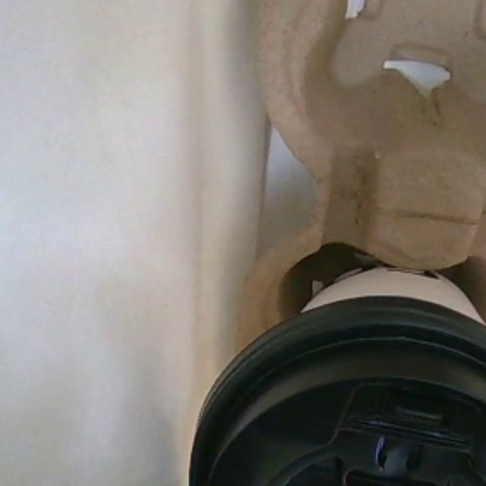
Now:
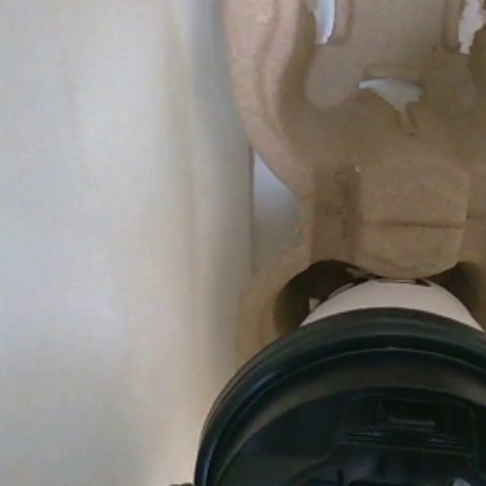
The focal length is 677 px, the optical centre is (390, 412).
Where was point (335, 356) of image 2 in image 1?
moved
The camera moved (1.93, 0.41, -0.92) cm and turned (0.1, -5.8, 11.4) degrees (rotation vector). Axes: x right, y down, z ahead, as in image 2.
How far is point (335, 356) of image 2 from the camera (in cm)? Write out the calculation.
In image 1: it moved, so can't triangulate
Depth ≈ 13.8 cm
